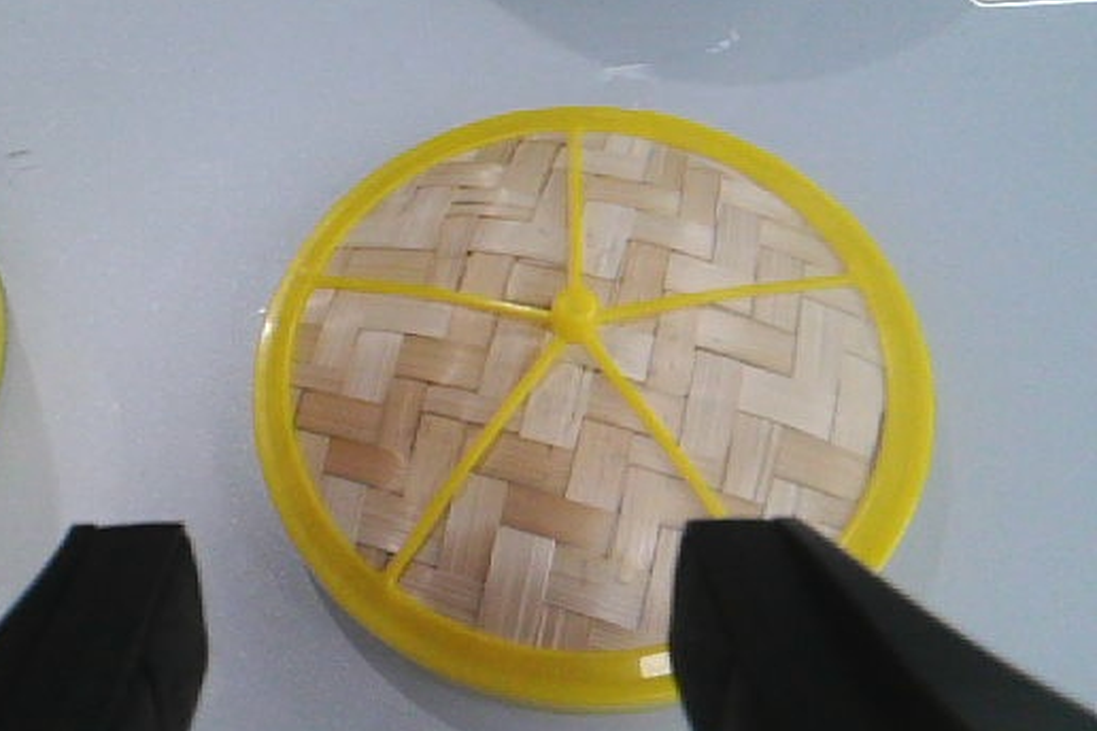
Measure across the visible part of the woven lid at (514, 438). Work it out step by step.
Physical size ≈ 21.8 cm
Endpoints: (314, 566), (853, 223)
Apparent size = √((853 - 314)² + (566 - 223)²) = 639 px
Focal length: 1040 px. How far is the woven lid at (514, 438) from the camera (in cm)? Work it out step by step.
Distance = focal length · physical size / apparent size = 1040 · 21.8 / 639 = 35.5 cm
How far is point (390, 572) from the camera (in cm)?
32.1
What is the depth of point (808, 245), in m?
0.36
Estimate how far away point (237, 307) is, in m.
0.40
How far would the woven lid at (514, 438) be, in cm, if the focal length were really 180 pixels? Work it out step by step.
Distance = focal length · physical size / apparent size = 180 · 21.8 / 639 = 6.1 cm
